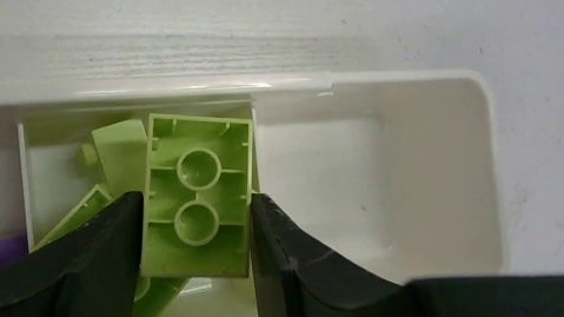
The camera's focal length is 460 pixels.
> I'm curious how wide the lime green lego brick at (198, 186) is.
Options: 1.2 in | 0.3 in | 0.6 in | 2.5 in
1.2 in
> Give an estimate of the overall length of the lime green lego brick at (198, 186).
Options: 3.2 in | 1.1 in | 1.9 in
1.9 in
